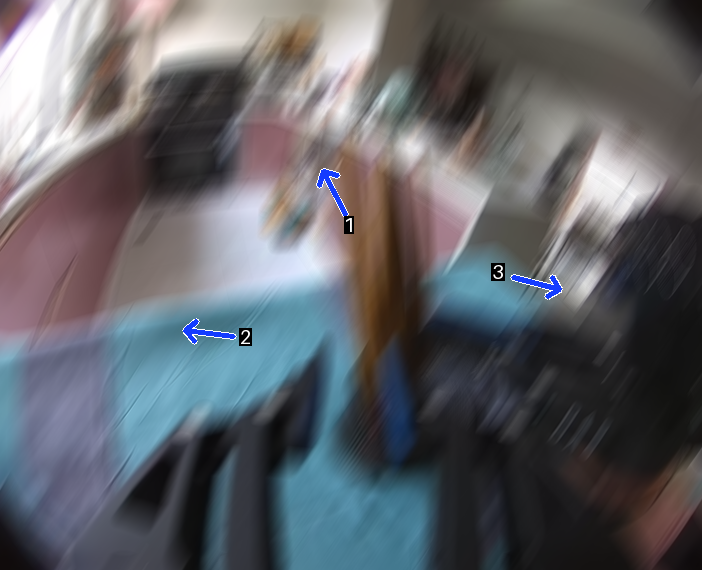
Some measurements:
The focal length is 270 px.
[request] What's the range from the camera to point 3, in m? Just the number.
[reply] 2.44
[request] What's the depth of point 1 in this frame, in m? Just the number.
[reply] 1.50
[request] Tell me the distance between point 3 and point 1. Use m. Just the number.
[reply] 2.81
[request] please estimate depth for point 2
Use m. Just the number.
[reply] 0.23
